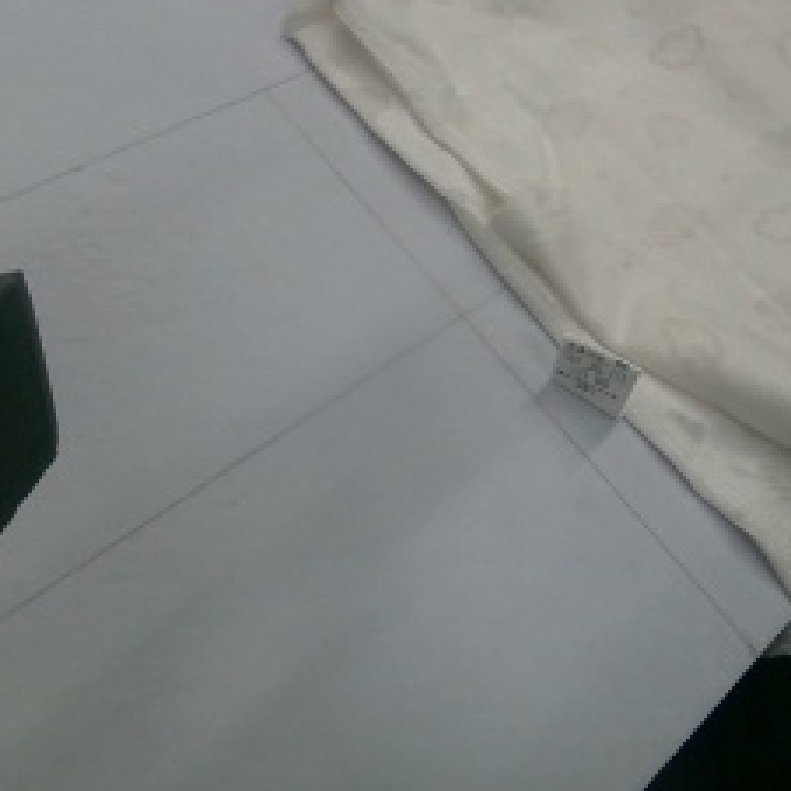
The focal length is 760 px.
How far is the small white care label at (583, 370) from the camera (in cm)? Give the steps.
Actual span ≈ 1.9 cm
Edges: (557, 357), (629, 393)
Span in pixels = √((629 − 557)² + (393 − 357)²) = 80 px
Depth = focal length × actual span / span in pixels = 760 × 1.9 / 80 = 18.1 cm
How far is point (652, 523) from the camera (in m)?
0.19
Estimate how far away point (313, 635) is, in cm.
16.0
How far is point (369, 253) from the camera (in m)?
0.21
